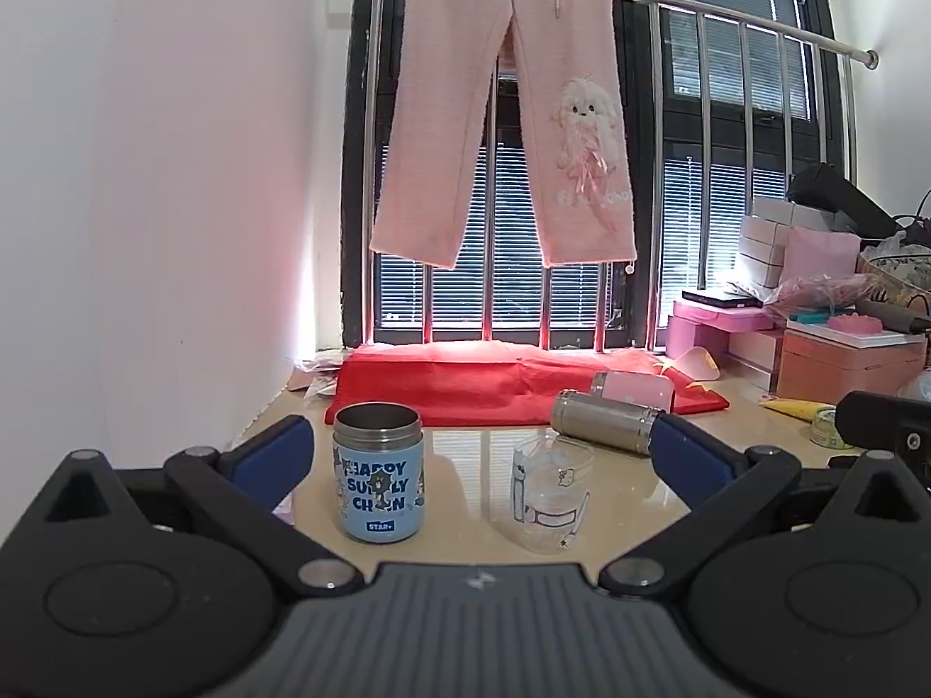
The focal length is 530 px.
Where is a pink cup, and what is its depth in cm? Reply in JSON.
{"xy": [632, 387], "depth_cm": 72.3}
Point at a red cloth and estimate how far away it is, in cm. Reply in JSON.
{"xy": [508, 383], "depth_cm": 89.3}
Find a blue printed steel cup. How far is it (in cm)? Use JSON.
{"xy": [378, 482], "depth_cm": 42.1}
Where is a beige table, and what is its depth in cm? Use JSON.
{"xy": [465, 532], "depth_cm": 46.9}
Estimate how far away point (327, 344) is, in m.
1.22
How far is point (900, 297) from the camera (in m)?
0.82
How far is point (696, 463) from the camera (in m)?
0.11
